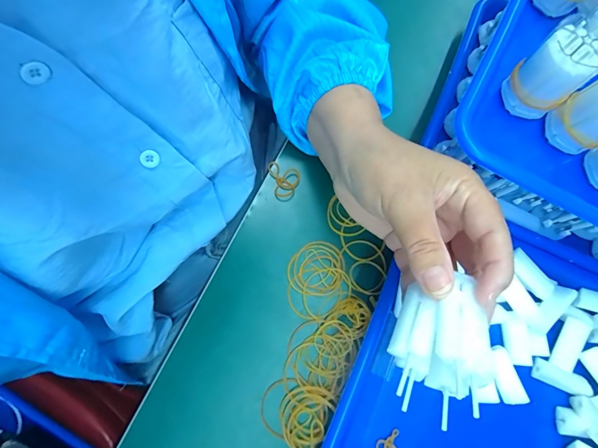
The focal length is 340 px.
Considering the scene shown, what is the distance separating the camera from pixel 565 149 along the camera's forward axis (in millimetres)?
248

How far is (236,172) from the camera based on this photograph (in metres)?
0.302

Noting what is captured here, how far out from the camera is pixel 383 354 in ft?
0.932

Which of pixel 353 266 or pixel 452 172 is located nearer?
pixel 452 172

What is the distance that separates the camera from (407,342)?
174mm

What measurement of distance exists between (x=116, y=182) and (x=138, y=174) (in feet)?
0.048

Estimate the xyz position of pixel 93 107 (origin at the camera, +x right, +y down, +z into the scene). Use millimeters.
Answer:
(-119, -68, 206)

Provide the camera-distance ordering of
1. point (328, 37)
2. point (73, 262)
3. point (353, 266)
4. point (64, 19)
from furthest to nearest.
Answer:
point (353, 266) > point (328, 37) > point (73, 262) > point (64, 19)

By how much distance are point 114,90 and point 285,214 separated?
0.531 ft

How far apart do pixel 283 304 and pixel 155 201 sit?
0.133 meters

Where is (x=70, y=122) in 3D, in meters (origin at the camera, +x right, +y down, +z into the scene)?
(-0.130, -0.058, 0.201)

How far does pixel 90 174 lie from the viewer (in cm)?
22.1

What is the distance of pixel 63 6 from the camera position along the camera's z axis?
168 mm

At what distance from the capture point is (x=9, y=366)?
0.278 m

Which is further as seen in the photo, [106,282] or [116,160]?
[106,282]

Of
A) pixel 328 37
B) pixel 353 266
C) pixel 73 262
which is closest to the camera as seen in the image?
pixel 73 262

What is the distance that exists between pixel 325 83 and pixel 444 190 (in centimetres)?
12.4

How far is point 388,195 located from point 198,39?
0.165 m

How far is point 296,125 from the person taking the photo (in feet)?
0.973

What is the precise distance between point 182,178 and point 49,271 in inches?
3.95

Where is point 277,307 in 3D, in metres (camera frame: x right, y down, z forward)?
(-0.018, 0.073, 0.299)

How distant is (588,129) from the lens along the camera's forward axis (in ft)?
0.745
